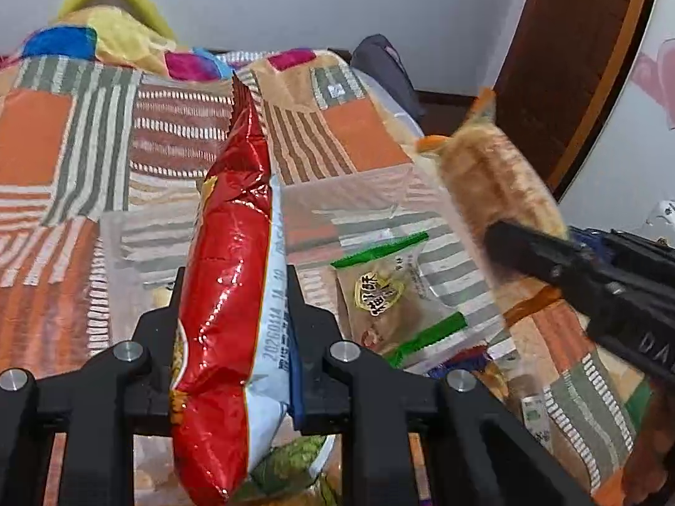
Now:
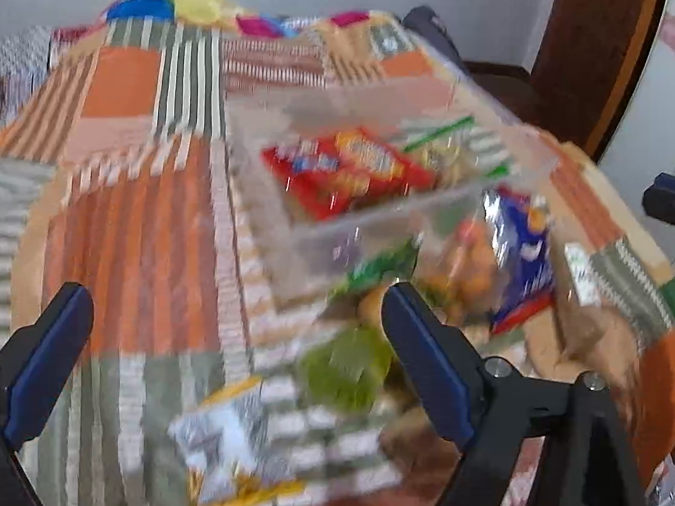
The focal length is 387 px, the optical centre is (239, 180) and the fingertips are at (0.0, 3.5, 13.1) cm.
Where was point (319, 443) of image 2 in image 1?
out of view
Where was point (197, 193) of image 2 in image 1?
[72, 319]
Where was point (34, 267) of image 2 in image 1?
out of view
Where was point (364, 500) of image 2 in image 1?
out of view
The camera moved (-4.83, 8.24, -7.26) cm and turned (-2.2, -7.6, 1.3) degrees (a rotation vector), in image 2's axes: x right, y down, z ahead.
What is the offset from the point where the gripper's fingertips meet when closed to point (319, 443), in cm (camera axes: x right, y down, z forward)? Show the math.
Match in image 1: out of view, so can't triangulate
Depth by eye ≈ 18.2 cm
Right of the camera ≈ 4.6 cm
Down from the camera ≈ 15.2 cm
Offset = (right, down, depth) − fingertips = (4.6, 15.2, 18.2) − (0.0, 3.5, 13.1) = (4.6, 11.7, 5.1) cm
Between the fingers? no
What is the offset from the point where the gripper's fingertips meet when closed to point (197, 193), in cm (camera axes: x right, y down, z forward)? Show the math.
Match in image 1: (72, 319)
Lens distortion: too large to triangulate
Depth by eye ≈ 34.2 cm
Right of the camera = (x − centre x) × depth / focal length = (197 − 239) × 34.2 / 387 = -3.7 cm
Down from the camera = (y − centre y) × depth / focal length = (193 − 180) × 34.2 / 387 = 1.1 cm
Offset = (right, down, depth) − fingertips = (-3.7, 1.1, 34.2) − (0.0, 3.5, 13.1) = (-3.7, -2.4, 21.1) cm
Between the fingers? no
